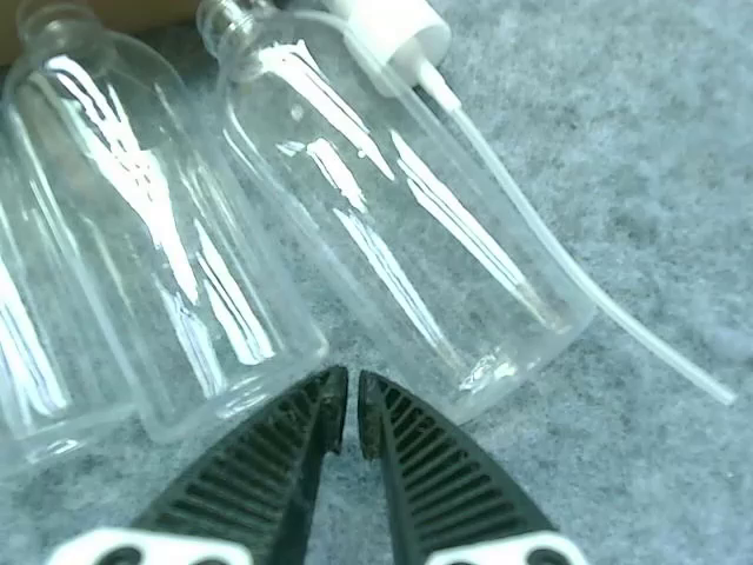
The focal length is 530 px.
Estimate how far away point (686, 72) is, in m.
0.141
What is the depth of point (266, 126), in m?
0.146
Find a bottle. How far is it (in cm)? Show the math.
Pixel: (205, 323)
Endpoints: (54, 251), (224, 161)
Apparent span = √((224 − 54)² + (251 − 161)²) = 192 px
Physical span ≈ 5.1 cm
Distance = focal length × physical span / apparent span = 530 × 5.1 / 192 = 14.1 cm
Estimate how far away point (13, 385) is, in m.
0.139
